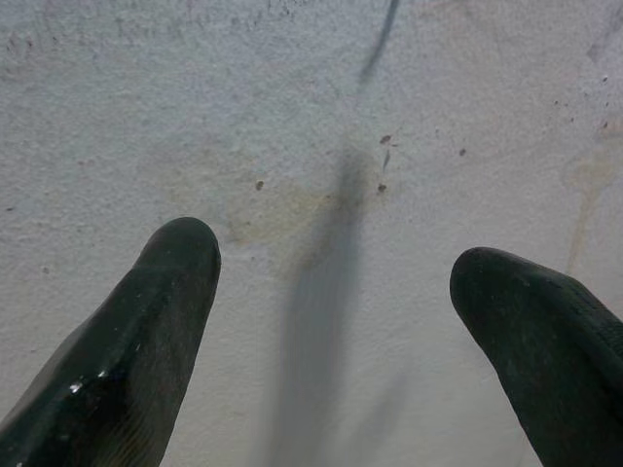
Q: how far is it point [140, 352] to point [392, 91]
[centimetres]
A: Roughly 15.9 centimeters.
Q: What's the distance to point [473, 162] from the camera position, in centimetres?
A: Roughly 22.0 centimeters.
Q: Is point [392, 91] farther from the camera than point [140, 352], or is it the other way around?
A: Point [392, 91].
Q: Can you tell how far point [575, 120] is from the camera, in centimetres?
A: Roughly 23.3 centimeters.
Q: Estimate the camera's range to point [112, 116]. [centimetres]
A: Roughly 14.1 centimeters.
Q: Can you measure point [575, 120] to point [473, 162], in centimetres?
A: Roughly 7.3 centimeters.
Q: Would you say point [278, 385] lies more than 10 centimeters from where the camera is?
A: Yes.
